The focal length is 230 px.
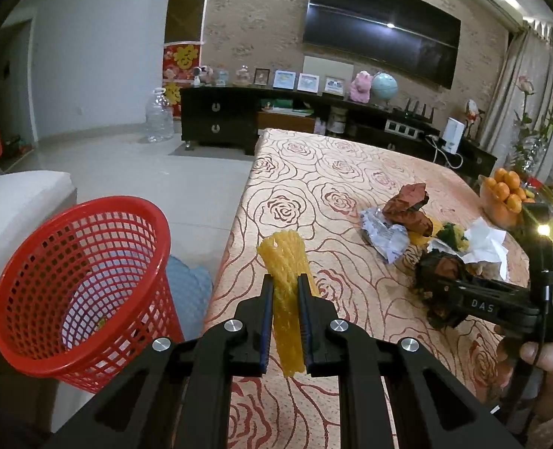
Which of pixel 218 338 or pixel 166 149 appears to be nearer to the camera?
pixel 218 338

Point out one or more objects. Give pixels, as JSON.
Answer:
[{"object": "yellow foam net", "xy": [285, 276]}, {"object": "red basket", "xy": [77, 276]}]

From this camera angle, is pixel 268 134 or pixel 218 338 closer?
pixel 218 338

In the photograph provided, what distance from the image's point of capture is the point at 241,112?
50.21 inches

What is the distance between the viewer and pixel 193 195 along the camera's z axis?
1042mm

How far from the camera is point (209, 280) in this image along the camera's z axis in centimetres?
35.9

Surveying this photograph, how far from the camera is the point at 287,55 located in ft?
4.48

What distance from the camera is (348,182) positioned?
41.8cm

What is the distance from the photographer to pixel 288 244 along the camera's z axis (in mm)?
134

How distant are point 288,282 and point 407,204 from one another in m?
0.18

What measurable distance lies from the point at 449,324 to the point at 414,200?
144mm

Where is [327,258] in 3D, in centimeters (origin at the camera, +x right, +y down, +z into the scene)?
(5.8, 3.9, 25.8)

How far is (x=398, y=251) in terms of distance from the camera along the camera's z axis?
253 mm

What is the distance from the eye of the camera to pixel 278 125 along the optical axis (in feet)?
4.43

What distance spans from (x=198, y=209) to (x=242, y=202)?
69.6 cm

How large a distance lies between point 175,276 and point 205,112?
48.18 inches

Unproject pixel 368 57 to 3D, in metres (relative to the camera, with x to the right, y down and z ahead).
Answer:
(0.642, -1.185, 1.221)
